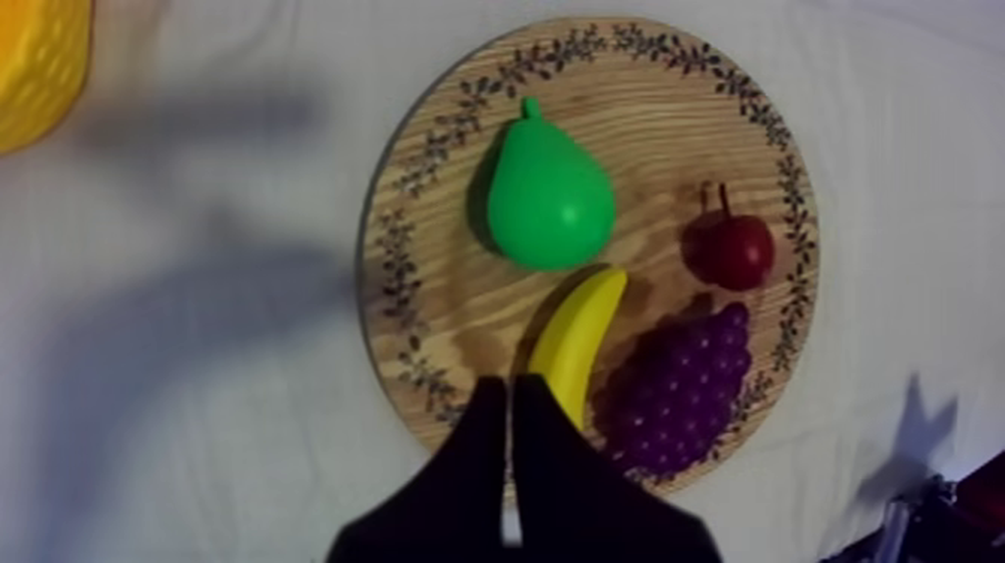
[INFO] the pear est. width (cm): 6.8
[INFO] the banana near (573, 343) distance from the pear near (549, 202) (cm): 8.5
